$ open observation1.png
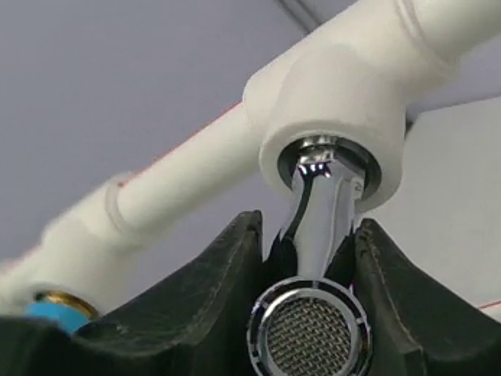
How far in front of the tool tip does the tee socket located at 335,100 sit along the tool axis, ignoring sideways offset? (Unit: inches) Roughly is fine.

1 inch

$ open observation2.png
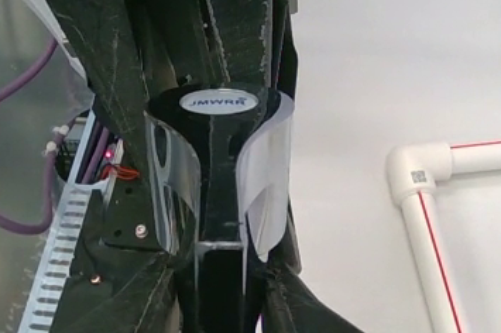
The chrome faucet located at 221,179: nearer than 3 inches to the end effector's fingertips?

Yes

